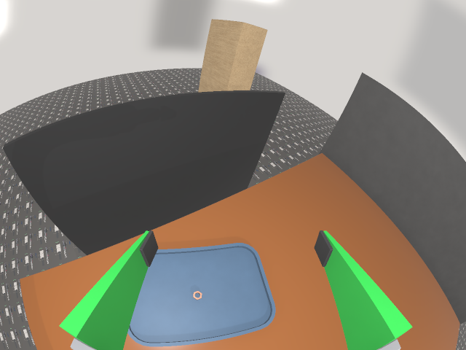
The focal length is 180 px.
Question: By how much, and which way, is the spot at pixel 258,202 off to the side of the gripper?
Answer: Right 65 millimeters.

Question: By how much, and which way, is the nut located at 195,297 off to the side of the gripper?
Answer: Left 74 millimeters.

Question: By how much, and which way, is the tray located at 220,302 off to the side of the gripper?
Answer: Left 27 millimeters.

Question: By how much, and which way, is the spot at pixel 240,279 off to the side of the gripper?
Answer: Right 12 millimeters.

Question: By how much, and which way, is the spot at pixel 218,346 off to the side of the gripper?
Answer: Left 29 millimeters.

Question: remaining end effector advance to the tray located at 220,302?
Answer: Roughly 90 millimeters.

